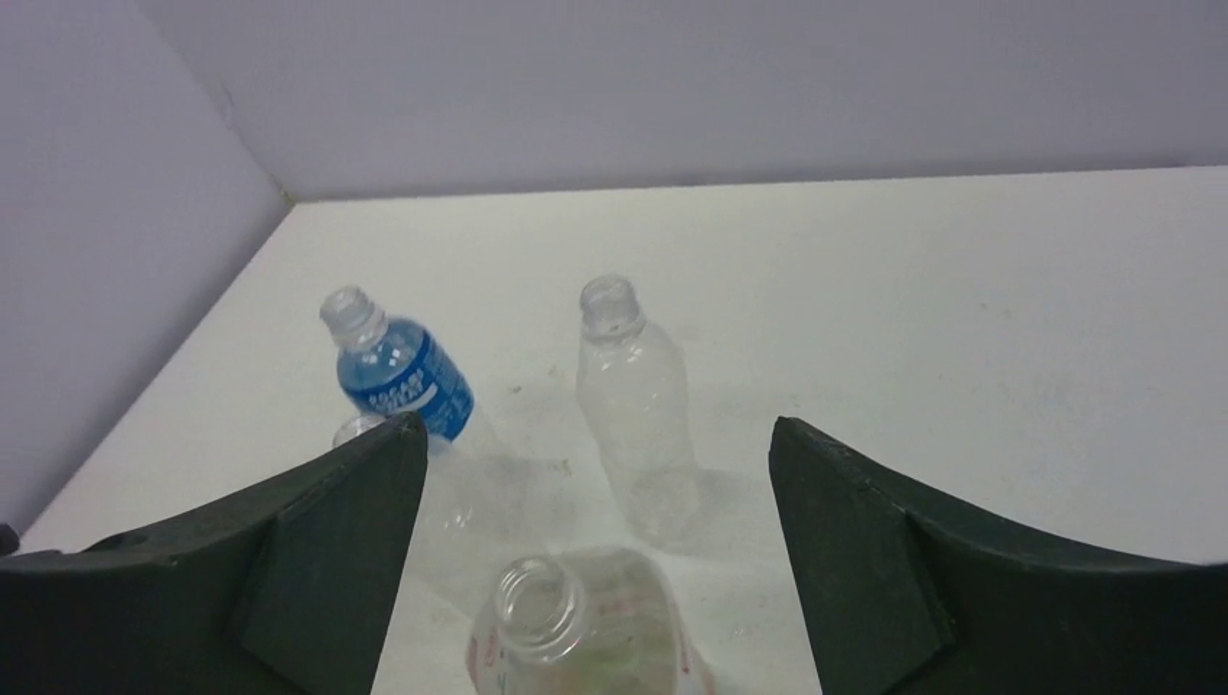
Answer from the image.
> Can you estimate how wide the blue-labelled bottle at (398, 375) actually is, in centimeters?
6.0 cm
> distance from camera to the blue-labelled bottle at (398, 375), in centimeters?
36.4 cm
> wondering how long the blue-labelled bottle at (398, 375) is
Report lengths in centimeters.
10.3 cm
